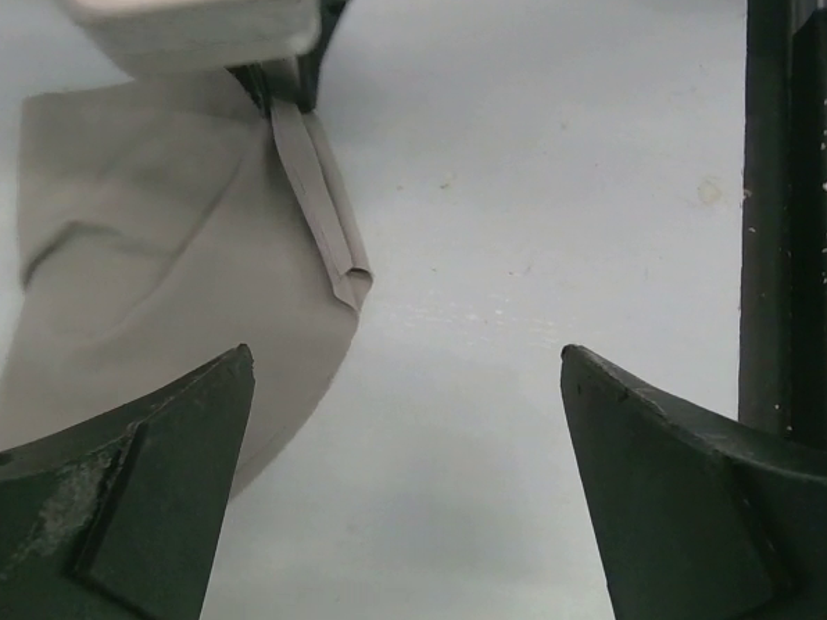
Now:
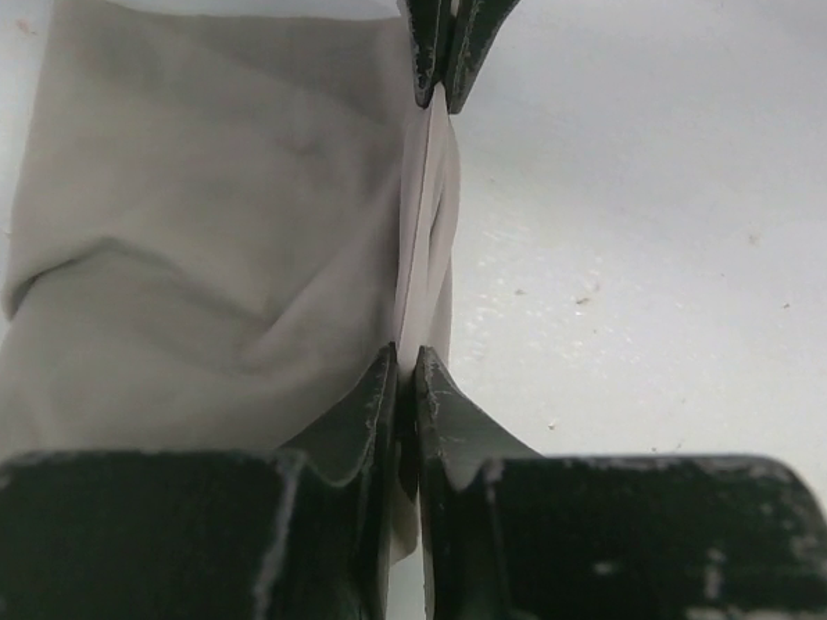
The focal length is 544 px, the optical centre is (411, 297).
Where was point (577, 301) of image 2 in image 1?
[441, 187]
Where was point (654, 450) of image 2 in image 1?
[510, 273]
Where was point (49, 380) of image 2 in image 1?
[106, 289]
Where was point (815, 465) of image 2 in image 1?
[634, 266]
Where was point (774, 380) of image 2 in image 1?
[594, 215]
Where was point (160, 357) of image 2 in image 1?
[171, 265]
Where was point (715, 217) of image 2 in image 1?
[533, 116]
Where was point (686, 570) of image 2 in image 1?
on the gripper
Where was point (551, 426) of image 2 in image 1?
[434, 268]
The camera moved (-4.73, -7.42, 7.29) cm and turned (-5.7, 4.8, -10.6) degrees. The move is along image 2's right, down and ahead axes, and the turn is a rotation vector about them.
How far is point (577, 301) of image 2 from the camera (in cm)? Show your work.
Match in image 1: (441, 187)
Lens distortion: small
With the camera's turn undone = (441, 187) rotated by (5.7, -4.8, 10.6) degrees = (421, 133)
Parallax in y = 133 − 301 = -168 px
Pixels from centre = 133 − 297 = -164 px
Depth = (focal length × move down − pixels from centre × move ahead) ÷ parallax = (544 × (-7.42) − (-164) × 7.29) ÷ (-168) = (-4036.48 − (-1195.56)) ÷ (-168) = -2840.92 ÷ (-168) = 16.9 cm
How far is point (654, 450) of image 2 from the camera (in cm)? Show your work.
Match in image 1: (510, 273)
Lens distortion: small
With the camera's turn undone = (510, 273) rotated by (5.7, -4.8, 10.6) degrees = (472, 234)
Parallax in y = 234 − 450 = -216 px
Pixels from centre = 234 − 297 = -63 px
Depth = (focal length × move down − pixels from centre × move ahead) ÷ parallax = (544 × (-7.42) − (-63) × 7.29) ÷ (-216) = (-4036.48 − (-459.27)) ÷ (-216) = -3577.21 ÷ (-216) = 16.6 cm
